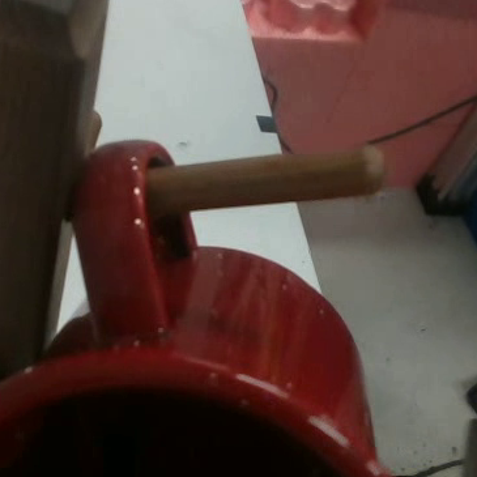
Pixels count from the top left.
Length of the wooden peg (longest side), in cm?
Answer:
~4.3 centimeters
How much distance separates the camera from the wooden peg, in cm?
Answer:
~14.6 centimeters
